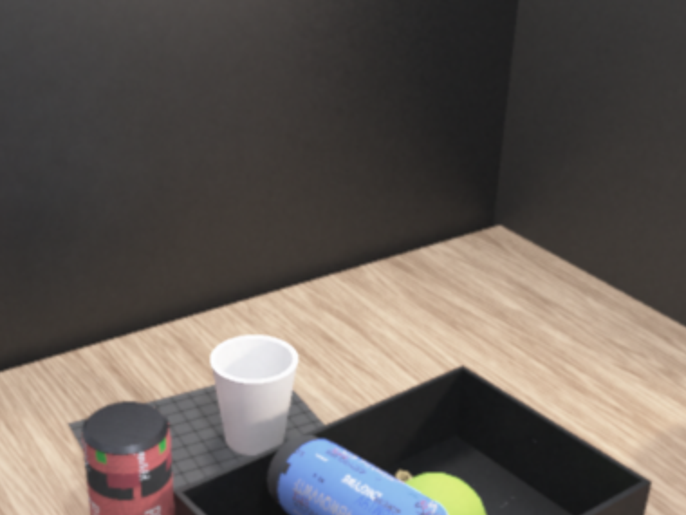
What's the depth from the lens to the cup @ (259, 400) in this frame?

Approximately 95.2 centimetres.

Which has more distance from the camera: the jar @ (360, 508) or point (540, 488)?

Point (540, 488) sits farther back.

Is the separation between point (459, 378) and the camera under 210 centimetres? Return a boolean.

True

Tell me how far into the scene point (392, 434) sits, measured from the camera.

Its depth is about 96.4 centimetres.

